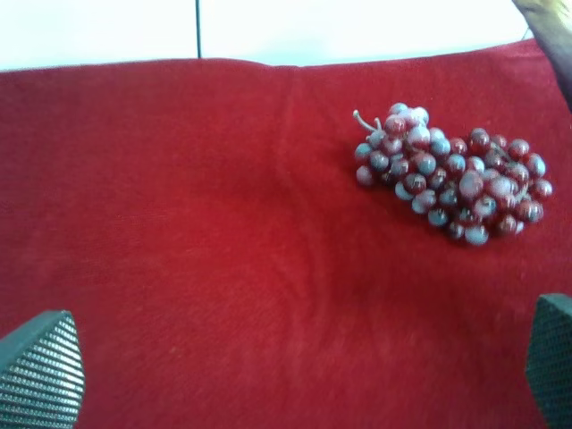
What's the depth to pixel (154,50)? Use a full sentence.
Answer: The distance between the lens and pixel (154,50) is 22.9 inches.
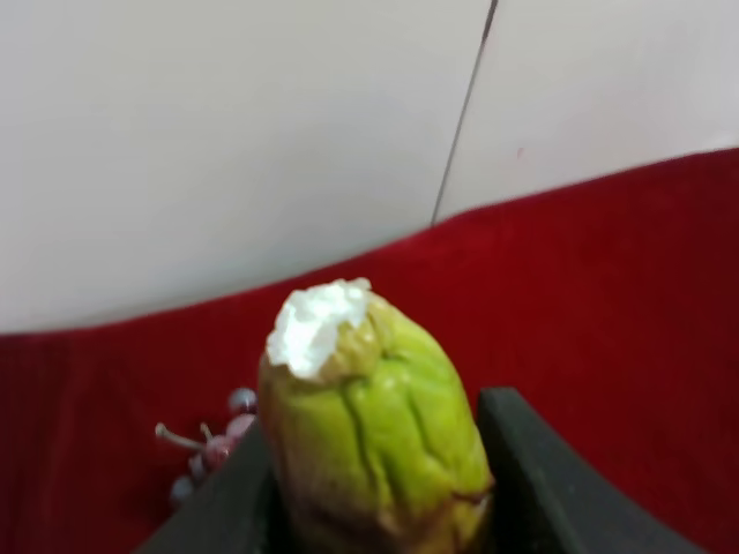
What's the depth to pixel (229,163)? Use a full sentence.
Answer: The distance between the lens and pixel (229,163) is 18.9 inches.
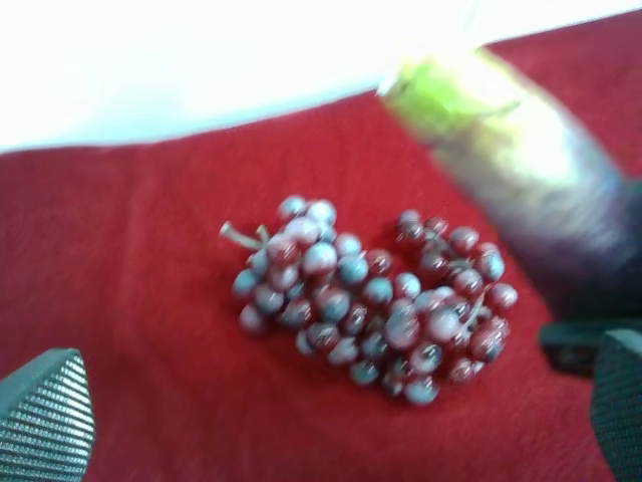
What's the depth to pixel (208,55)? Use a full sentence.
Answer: The distance between the lens and pixel (208,55) is 18.4 inches.
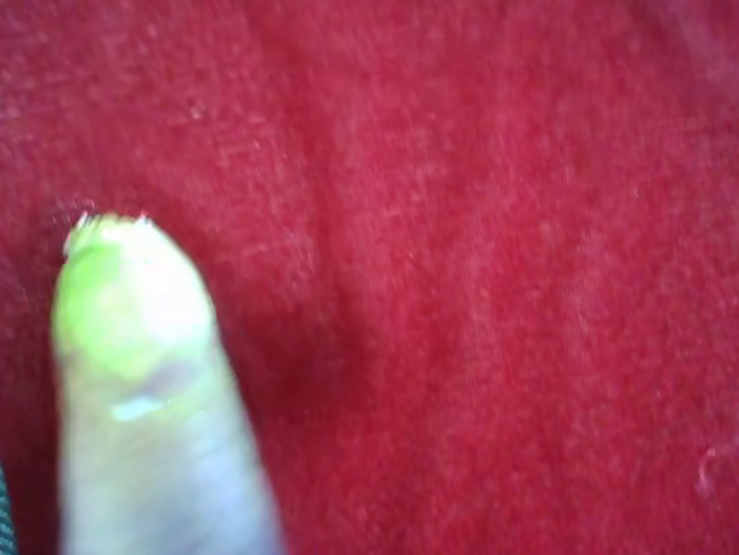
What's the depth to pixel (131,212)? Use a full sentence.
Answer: The distance between the lens and pixel (131,212) is 6.7 inches.
